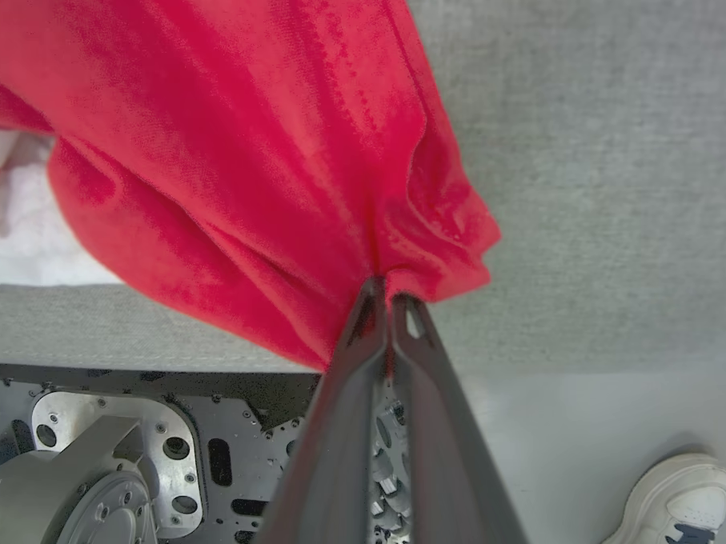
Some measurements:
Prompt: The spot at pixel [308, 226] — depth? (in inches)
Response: ~4.3 inches.

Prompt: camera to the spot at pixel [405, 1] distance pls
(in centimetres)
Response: ~8.7 centimetres.

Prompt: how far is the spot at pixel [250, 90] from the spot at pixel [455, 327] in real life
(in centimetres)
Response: ~8.8 centimetres.

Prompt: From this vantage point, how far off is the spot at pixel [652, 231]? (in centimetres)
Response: ~10.5 centimetres.

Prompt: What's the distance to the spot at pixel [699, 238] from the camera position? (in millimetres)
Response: ~105 millimetres.

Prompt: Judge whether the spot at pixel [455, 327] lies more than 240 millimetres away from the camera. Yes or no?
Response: No.

